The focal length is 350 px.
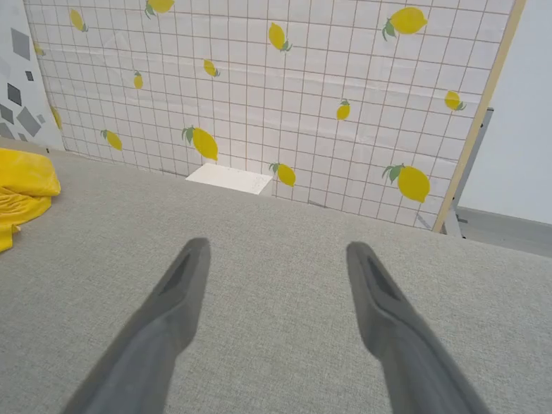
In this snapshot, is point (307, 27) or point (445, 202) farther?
point (445, 202)

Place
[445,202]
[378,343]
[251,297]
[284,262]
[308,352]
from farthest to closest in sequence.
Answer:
1. [445,202]
2. [284,262]
3. [251,297]
4. [308,352]
5. [378,343]

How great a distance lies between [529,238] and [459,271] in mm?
917

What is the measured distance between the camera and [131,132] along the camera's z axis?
108.8cm

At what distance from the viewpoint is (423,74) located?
77.0cm

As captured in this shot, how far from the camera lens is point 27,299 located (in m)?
0.277

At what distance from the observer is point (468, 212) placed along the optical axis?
108.3cm

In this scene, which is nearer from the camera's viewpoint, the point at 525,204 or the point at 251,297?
the point at 251,297

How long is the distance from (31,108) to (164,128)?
0.533 m

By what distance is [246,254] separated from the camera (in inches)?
13.61

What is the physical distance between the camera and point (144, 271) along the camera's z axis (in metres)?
0.314

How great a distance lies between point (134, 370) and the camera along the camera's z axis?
6.6cm

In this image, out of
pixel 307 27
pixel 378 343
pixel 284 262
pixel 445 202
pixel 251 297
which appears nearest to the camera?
pixel 378 343

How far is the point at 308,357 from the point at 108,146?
1.113 m

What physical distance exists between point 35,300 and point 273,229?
0.771 ft

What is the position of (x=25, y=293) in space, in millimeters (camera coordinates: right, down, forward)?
(-213, 73, 283)

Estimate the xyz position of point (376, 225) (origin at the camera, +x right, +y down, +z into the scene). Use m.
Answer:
(0.125, 0.023, 0.434)

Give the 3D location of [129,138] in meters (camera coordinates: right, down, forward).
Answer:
(-0.470, -0.219, 1.101)

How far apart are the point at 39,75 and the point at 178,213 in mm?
1025

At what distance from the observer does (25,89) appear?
3.692 ft

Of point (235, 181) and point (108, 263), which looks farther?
point (235, 181)

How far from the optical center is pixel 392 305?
8.1 cm

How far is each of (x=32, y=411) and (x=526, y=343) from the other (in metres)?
0.365
